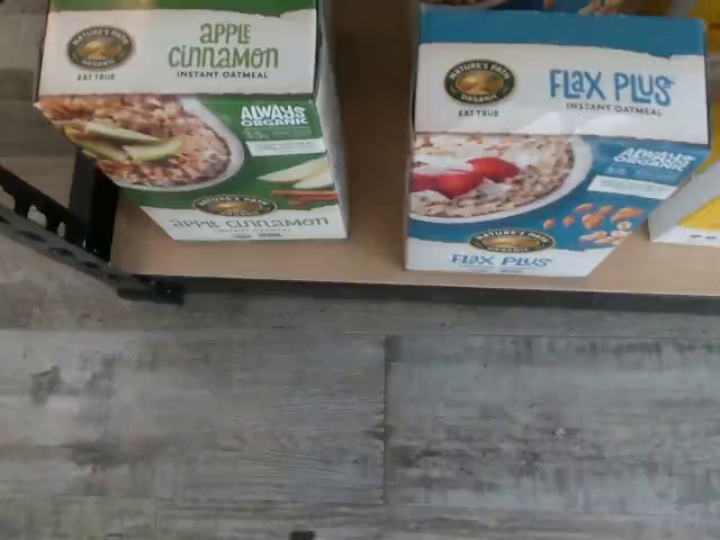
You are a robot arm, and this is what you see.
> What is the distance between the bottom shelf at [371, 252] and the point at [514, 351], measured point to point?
about 15.1 cm
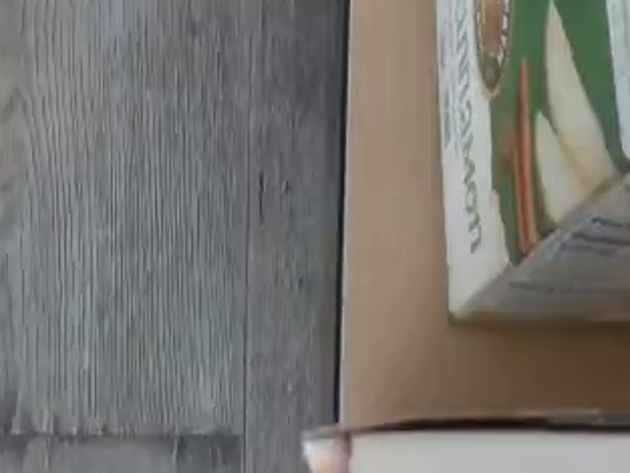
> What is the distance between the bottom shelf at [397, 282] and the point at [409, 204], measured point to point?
about 2.4 cm
